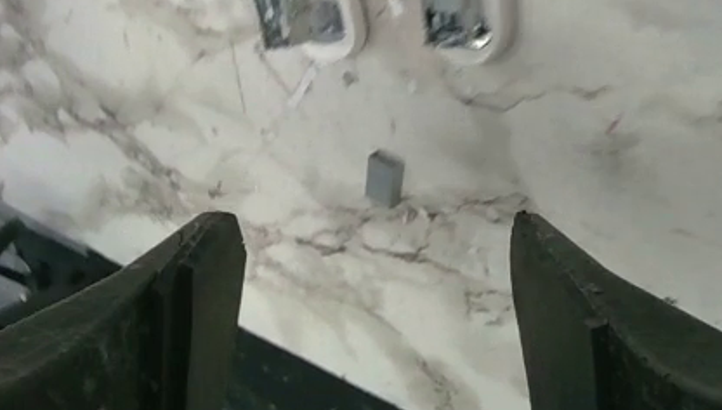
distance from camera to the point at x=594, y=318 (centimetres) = 9
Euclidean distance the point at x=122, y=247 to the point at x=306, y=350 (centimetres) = 15
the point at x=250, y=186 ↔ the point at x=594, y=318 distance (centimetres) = 27
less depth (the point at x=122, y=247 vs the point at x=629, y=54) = point at x=629, y=54
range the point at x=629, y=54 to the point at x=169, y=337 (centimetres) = 15
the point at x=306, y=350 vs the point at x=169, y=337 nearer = point at x=169, y=337
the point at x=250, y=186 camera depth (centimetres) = 35
